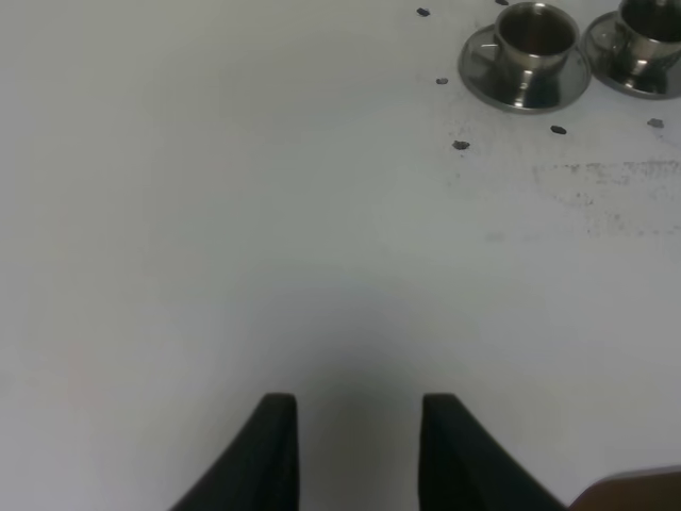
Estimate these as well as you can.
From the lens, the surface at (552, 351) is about 362 mm away.
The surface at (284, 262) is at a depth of 390 mm.
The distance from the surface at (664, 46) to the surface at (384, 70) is 199 mm.
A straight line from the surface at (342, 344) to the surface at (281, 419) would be 252 mm long.
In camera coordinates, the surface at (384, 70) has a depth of 492 mm.
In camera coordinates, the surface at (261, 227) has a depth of 404 mm.
